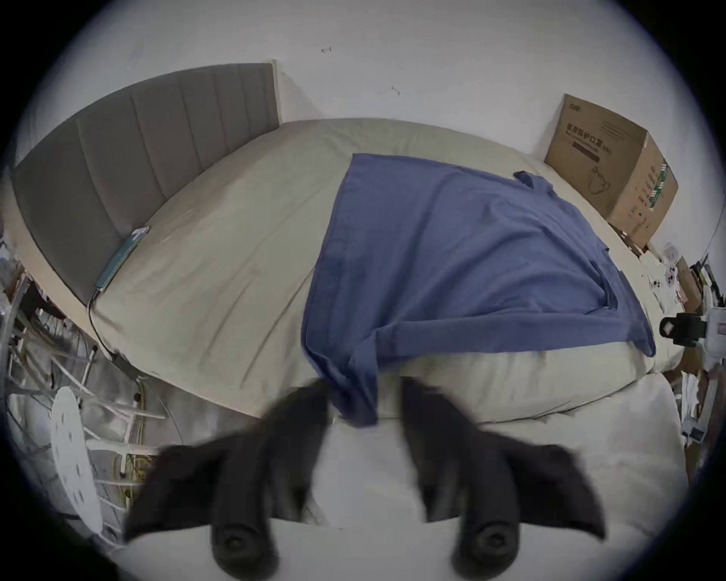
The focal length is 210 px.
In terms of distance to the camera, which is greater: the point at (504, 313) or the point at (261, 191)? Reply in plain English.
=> The point at (261, 191) is more distant.
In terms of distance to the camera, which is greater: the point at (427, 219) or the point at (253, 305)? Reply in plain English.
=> The point at (427, 219) is more distant.
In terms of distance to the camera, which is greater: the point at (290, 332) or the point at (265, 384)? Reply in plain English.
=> The point at (290, 332) is more distant.
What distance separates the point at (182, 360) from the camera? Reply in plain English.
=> The camera is 14.6 cm from the point at (182, 360).
